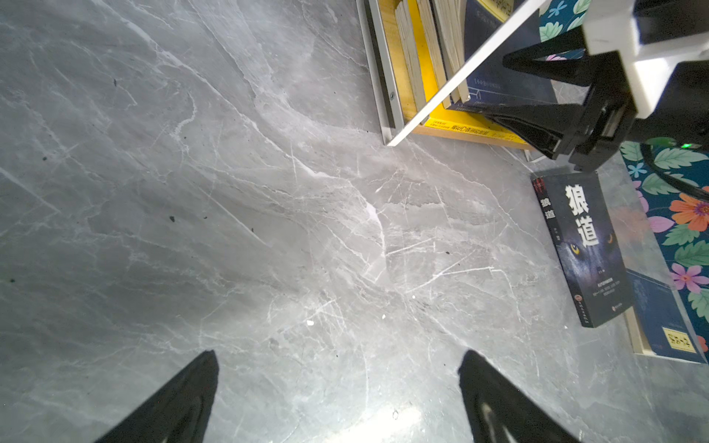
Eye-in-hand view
Q1. Could you estimate how far point (212, 138) is from the camera?
A1. 8.0 inches

Q2. how far past point (121, 223) is the black wolf-eye book at (582, 246), depth-wise
A2. 8.4 inches

Q3. whats closer to the camera point (243, 208) or point (592, 197)
A3. point (243, 208)

Q4. Give me the range from the camera to point (337, 367).
A4. 7.8 inches

Q5. Is point (311, 324) less than 3.5 inches from the camera?
A5. no

Q6. Can you measure point (243, 208) to the black wolf-eye book at (582, 246)?
A6. 19.2 inches

Q7. Find the real distance, not the image one, between point (121, 223) and point (592, 197).
A7. 24.6 inches

Q8. Range to point (601, 268)?
A8. 15.1 inches

